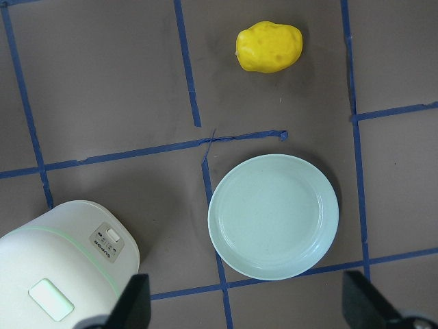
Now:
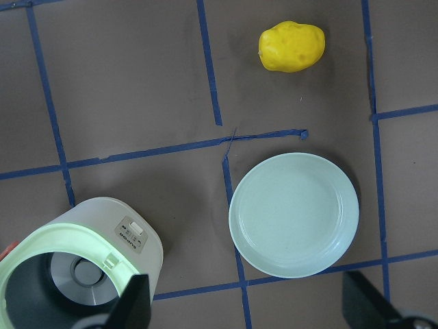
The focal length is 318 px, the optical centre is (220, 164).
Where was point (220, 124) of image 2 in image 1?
[199, 125]
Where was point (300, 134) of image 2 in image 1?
[279, 135]
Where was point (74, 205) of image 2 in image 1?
[51, 208]
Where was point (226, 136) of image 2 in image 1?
[205, 138]
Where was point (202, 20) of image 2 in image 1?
[180, 20]
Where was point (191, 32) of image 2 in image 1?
[169, 32]
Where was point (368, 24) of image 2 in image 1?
[347, 24]
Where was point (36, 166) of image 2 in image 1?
[13, 168]
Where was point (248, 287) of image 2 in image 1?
[228, 289]
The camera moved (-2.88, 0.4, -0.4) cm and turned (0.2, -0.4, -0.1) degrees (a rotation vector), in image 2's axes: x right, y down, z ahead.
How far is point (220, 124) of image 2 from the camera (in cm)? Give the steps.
Match in image 1: (199, 125)
Lens distortion: small
Without the rotation = (199, 125) rotated by (-0.2, 0.4, 0.1) degrees = (201, 126)
Parallax in x = 201 - 220 = -19 px
Pixels from centre = 201 - 220 = -19 px
Depth = (focal length × move right - pixels from centre × move ahead) / parallax = (318 × (-2.88) - (-19) × (-0.4)) / (-19) = (-915.84 - 7.6) / (-19) = -923.44 / (-19) = 48.6 cm
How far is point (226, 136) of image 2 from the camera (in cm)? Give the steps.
Match in image 1: (205, 138)
Lens distortion: small
Without the rotation = (205, 138) rotated by (-0.2, 0.4, 0.1) degrees = (207, 139)
Parallax in x = 207 - 226 = -19 px
Pixels from centre = 207 - 220 = -13 px
Depth = (focal length × move right - pixels from centre × move ahead) / parallax = (318 × (-2.88) - (-13) × (-0.4)) / (-19) = (-915.84 - 5.2) / (-19) = -921.04 / (-19) = 48.5 cm
